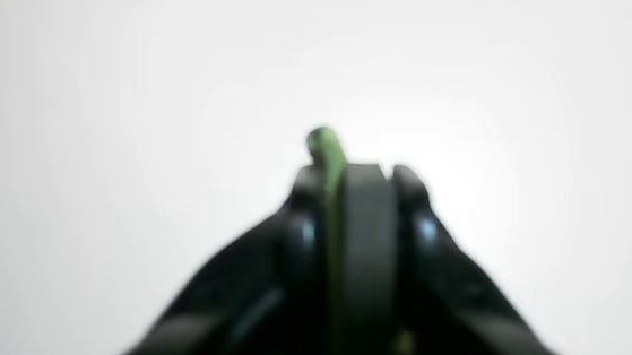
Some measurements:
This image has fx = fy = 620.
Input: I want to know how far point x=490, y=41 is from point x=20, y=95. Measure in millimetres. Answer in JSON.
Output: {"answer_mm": 198}
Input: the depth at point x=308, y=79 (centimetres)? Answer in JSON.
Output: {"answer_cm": 26.3}
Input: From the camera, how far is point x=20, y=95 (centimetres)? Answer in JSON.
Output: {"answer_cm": 25.1}
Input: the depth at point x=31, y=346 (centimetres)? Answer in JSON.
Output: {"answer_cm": 20.4}
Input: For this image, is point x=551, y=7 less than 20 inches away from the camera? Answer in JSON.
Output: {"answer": true}
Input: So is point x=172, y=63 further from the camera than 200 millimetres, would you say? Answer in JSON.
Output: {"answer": true}
